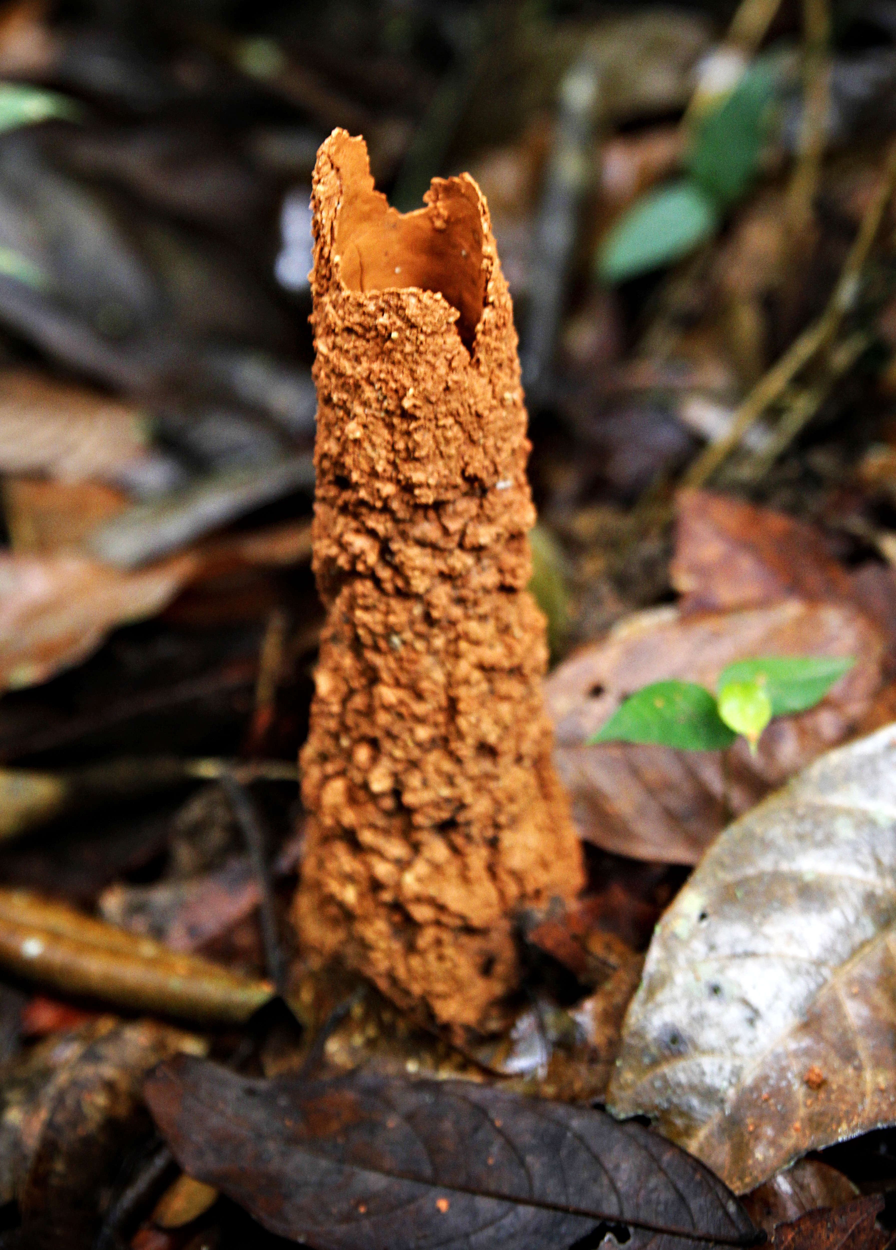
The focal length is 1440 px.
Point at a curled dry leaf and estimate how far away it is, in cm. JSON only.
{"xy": [696, 781], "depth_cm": 22.1}
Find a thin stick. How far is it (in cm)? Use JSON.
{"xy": [261, 874], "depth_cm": 23.6}
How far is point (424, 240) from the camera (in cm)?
18.3
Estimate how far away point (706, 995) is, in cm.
18.7
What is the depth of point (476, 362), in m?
0.18
